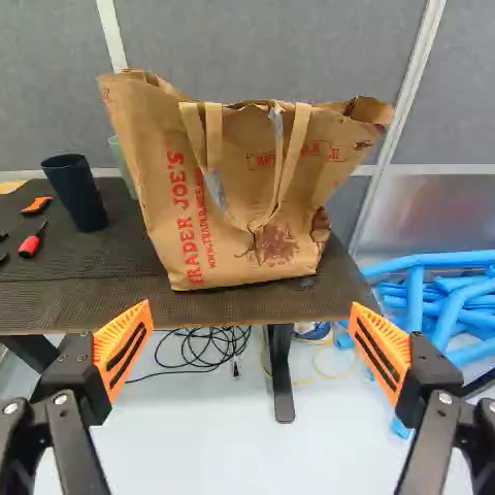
Prompt: Distance of the bench from the lens?
Response: 43.0 cm

Prompt: Find the distance between the orange cutter and the bench.
Response: 38.0 cm

Prompt: Which of the orange cutter or the dark cup is the shorter distance from the camera?
Response: The dark cup

Prompt: What is the distance between the paper bag and the dark cup, measured point to point?
Response: 41.2 cm

Prompt: The dark cup: how wide?
Response: 8.3 cm

